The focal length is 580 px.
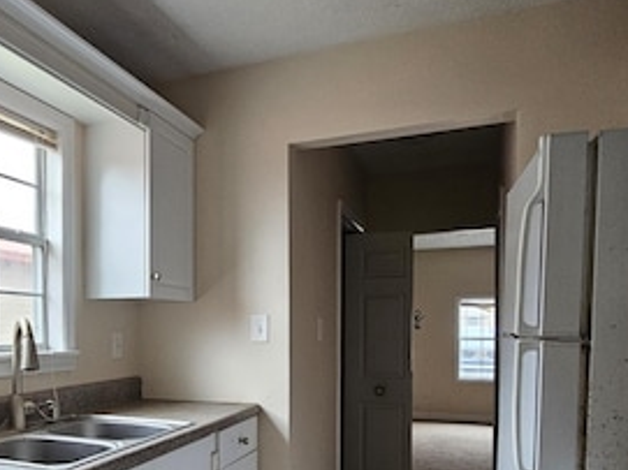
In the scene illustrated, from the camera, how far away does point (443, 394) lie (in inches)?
342

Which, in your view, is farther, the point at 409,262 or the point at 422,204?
the point at 422,204

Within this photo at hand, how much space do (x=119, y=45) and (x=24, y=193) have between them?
802 millimetres

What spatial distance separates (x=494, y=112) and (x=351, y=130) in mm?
541

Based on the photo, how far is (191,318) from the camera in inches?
108

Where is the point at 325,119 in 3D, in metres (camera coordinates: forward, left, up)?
(2.80, -0.01, 0.49)

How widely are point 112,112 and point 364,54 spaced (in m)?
1.16

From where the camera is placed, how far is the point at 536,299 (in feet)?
5.61

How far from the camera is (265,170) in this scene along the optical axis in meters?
2.80

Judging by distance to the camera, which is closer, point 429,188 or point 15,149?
point 15,149

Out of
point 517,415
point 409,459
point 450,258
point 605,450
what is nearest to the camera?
point 605,450

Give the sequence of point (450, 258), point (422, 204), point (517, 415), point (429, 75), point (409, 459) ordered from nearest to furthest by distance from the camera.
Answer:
point (517, 415)
point (429, 75)
point (409, 459)
point (422, 204)
point (450, 258)

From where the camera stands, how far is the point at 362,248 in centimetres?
424

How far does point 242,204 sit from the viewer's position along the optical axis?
9.18 ft

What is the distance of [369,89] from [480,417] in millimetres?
6900

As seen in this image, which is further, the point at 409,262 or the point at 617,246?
the point at 409,262

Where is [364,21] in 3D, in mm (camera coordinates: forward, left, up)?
(2651, -147, 820)

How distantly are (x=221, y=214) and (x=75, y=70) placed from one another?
102 cm

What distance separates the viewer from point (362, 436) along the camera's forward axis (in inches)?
159

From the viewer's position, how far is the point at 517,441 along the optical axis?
5.96ft

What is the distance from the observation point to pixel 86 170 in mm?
2471

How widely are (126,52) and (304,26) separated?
772 mm

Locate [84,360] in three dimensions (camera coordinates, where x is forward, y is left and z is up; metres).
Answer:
(2.32, 1.00, -0.54)
